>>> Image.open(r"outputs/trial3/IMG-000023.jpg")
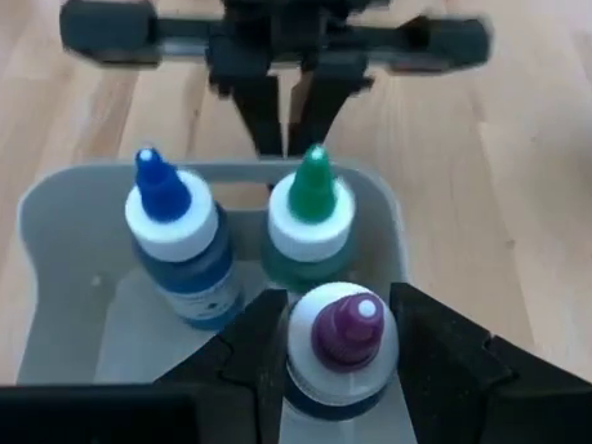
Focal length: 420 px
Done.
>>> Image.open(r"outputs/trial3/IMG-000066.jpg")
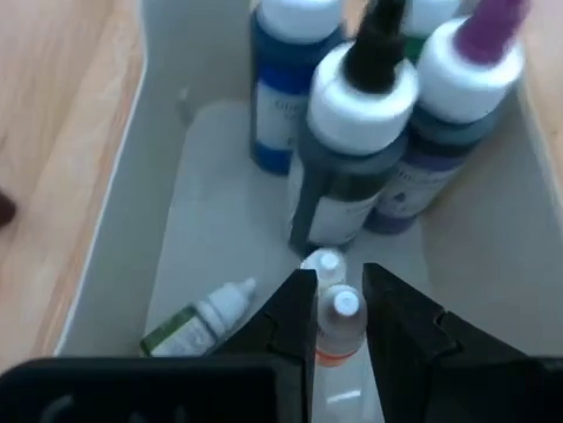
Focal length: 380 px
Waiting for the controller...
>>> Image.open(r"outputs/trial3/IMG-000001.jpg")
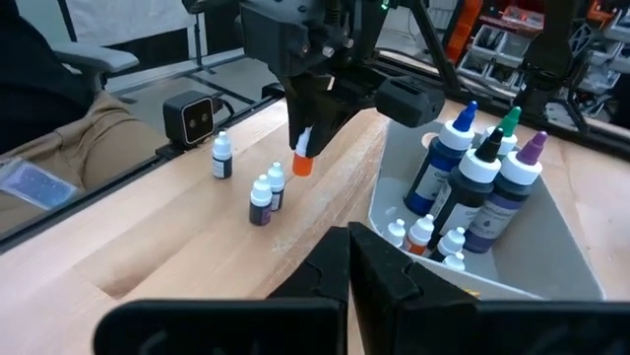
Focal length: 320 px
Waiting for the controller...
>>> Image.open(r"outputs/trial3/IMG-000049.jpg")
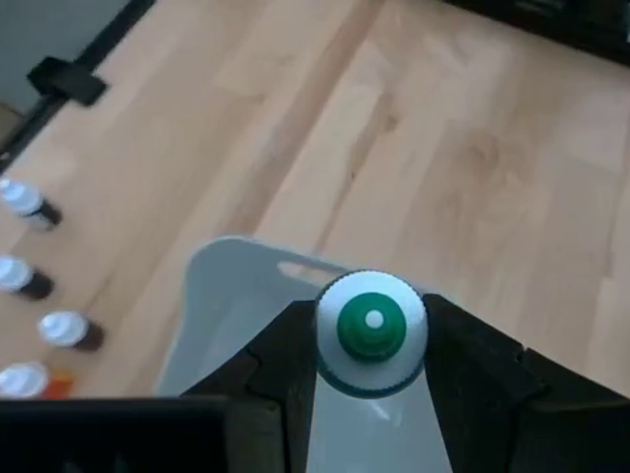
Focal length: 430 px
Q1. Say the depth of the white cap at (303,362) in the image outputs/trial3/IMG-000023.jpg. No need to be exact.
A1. It's 9 cm away.

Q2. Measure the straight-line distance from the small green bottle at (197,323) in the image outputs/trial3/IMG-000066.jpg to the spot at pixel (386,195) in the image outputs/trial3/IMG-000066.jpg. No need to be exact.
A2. My estimate is 9 cm.

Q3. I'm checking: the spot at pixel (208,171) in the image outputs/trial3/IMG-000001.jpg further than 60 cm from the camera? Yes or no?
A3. no

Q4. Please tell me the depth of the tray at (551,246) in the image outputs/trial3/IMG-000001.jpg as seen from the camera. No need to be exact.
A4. Roughly 23 cm.

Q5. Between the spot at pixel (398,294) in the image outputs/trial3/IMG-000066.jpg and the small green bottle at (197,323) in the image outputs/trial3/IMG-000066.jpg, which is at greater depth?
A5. The small green bottle at (197,323) in the image outputs/trial3/IMG-000066.jpg, by depth.

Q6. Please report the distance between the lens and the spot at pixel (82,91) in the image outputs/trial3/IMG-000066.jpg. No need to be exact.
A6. 22 cm.

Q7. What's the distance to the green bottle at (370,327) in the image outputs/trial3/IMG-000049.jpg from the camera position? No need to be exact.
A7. It's about 9 cm away.

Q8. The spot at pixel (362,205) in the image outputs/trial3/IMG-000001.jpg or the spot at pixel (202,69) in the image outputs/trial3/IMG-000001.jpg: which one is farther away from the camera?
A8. I'd go with the spot at pixel (202,69) in the image outputs/trial3/IMG-000001.jpg.

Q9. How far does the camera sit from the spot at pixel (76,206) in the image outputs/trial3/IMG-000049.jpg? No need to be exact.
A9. About 30 cm from the camera.

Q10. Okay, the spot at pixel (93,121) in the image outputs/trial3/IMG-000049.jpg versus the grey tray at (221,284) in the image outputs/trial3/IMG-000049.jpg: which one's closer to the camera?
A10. It's the grey tray at (221,284) in the image outputs/trial3/IMG-000049.jpg.

